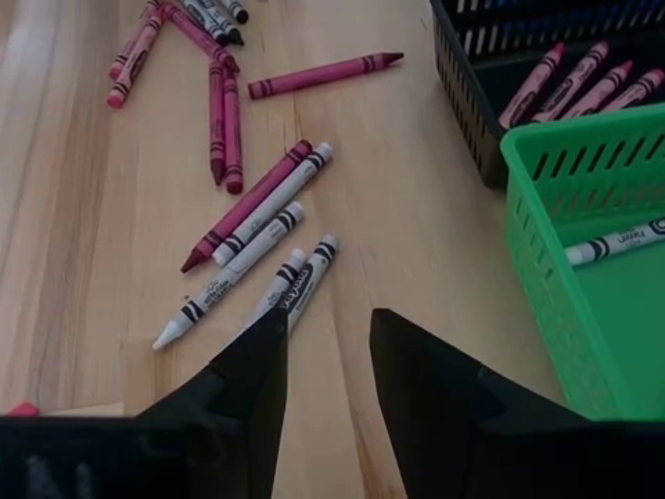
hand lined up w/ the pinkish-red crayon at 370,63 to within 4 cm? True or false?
false
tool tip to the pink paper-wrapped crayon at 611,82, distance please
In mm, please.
215 mm
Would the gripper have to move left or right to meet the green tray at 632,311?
right
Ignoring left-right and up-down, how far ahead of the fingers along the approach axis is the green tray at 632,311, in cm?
6.2 cm
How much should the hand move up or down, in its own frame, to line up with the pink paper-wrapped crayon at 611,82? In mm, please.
60 mm up
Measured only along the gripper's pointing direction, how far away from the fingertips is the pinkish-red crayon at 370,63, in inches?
7.2 in
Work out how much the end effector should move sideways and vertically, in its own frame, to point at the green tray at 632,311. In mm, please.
125 mm right, 27 mm down
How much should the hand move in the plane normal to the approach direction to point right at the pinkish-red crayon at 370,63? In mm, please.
34 mm right, 70 mm up
